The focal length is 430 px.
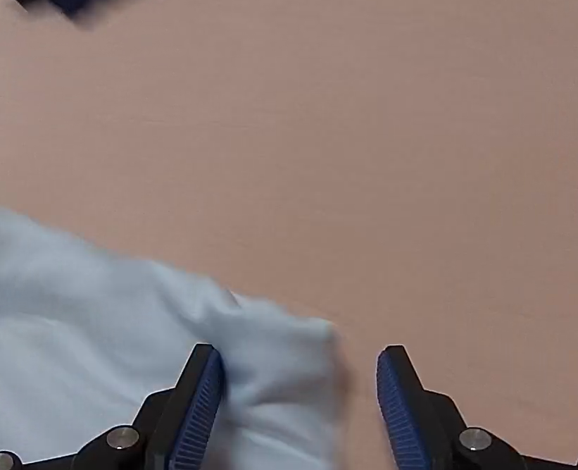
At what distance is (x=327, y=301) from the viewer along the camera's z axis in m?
0.176

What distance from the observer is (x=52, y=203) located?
216 millimetres

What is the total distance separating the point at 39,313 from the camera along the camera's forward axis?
0.539 feet

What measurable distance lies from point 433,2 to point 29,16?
42.1 centimetres

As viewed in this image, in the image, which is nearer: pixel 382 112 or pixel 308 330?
pixel 308 330

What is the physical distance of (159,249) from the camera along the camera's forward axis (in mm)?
194

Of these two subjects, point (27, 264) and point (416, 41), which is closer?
point (27, 264)

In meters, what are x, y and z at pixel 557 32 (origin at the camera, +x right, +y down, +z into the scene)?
(0.234, -0.181, 0.300)

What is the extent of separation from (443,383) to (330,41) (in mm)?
236

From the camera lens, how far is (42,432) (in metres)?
0.133

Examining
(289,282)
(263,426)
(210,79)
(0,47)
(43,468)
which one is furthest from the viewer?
(0,47)

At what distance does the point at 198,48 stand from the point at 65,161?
126 mm

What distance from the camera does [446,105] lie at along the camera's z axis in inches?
9.50

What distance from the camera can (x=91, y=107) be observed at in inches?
10.33

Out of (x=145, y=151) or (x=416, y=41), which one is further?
(x=416, y=41)

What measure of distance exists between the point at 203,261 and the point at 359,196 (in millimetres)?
78

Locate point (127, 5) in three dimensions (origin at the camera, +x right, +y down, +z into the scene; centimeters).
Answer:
(-15.3, -21.9, 35.3)

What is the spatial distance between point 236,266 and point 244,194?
0.040 metres

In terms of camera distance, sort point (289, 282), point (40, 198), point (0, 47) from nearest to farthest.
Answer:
1. point (289, 282)
2. point (40, 198)
3. point (0, 47)

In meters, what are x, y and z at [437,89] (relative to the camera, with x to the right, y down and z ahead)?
(0.091, -0.091, 0.250)

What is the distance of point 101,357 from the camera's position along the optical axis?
151 mm

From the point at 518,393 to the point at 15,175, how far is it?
0.963 feet

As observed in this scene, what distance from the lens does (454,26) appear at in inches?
11.71
